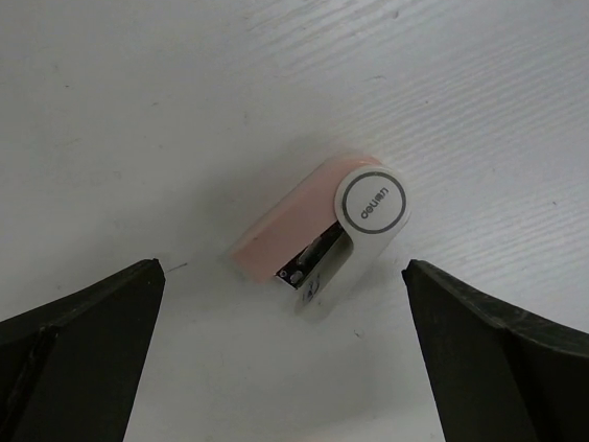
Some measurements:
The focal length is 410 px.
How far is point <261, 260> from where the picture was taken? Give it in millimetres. 145 millimetres.
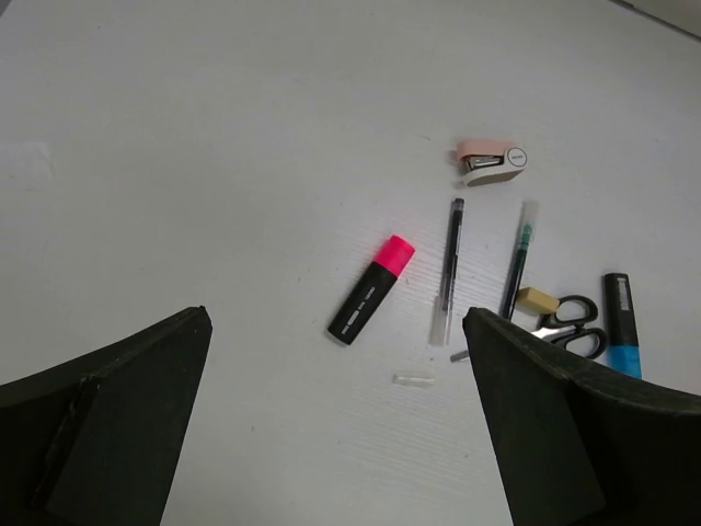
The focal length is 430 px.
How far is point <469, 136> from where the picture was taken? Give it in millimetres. 438 millimetres.
